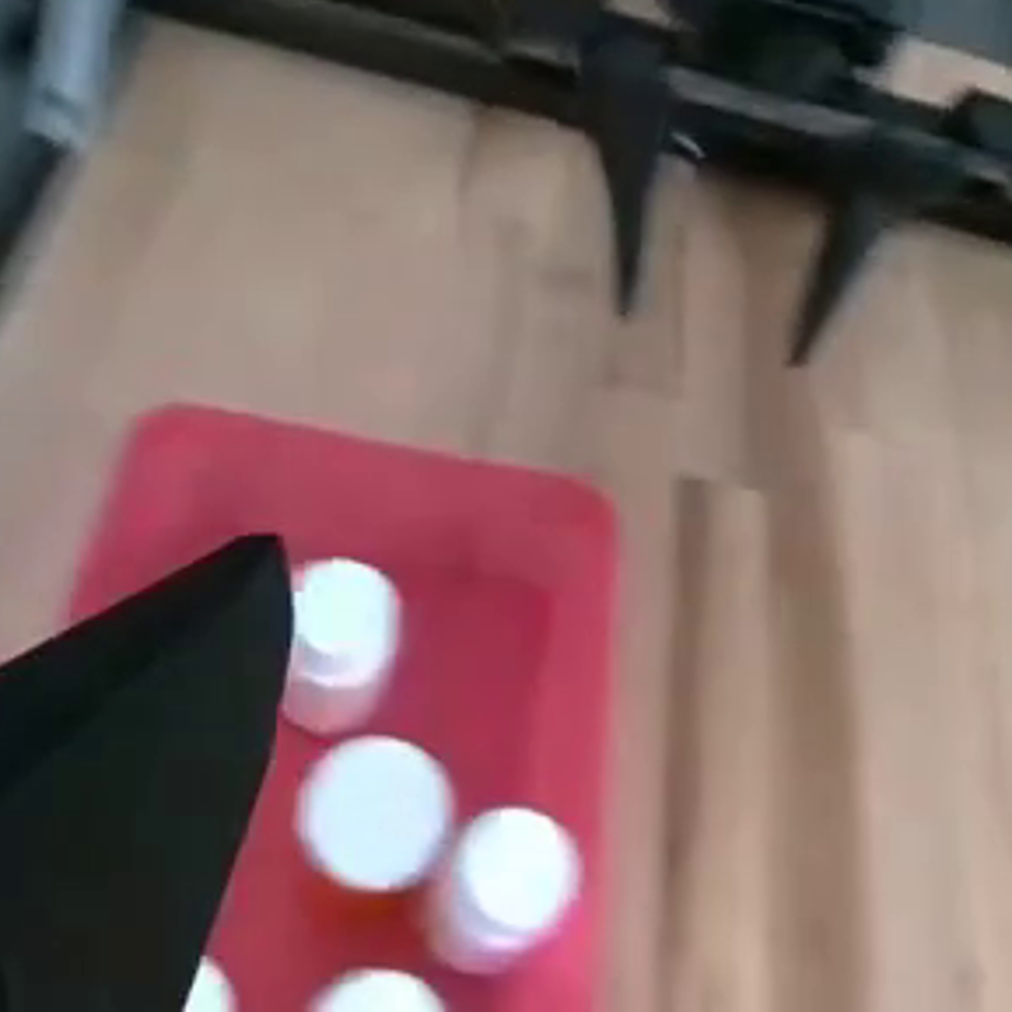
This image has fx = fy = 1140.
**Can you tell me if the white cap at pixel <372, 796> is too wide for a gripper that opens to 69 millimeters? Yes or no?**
no

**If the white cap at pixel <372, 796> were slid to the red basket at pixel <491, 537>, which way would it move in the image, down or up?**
up

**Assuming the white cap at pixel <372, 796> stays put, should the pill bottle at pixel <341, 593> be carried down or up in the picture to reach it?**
down

